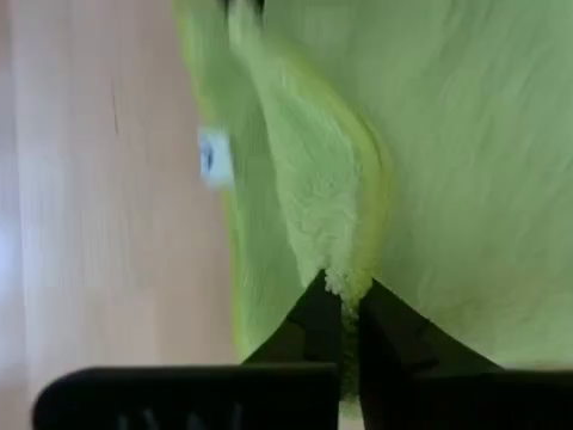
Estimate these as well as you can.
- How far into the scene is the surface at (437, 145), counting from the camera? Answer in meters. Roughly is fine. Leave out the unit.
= 0.15
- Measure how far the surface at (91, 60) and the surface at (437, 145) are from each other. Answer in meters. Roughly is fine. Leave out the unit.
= 0.19
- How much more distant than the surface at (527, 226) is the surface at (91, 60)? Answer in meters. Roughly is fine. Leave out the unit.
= 0.08
